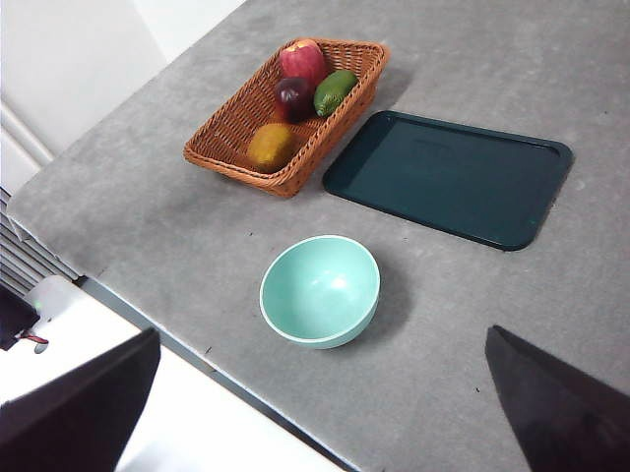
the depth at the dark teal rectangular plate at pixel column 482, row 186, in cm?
51.4 cm.

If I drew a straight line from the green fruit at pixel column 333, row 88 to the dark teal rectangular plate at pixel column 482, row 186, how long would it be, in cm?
24.5 cm.

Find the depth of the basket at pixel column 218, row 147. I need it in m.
0.646 m.

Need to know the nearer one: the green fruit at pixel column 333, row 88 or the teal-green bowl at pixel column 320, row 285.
The teal-green bowl.

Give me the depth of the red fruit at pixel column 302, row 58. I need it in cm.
65.0 cm.

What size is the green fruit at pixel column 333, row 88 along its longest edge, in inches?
2.8 in.

